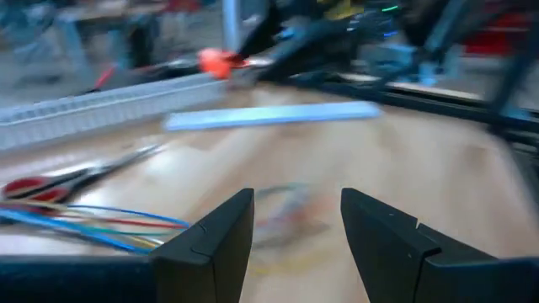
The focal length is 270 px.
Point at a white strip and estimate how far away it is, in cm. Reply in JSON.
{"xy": [326, 112], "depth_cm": 51.8}
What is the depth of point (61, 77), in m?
3.251
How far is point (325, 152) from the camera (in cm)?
41.3
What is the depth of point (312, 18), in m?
0.309
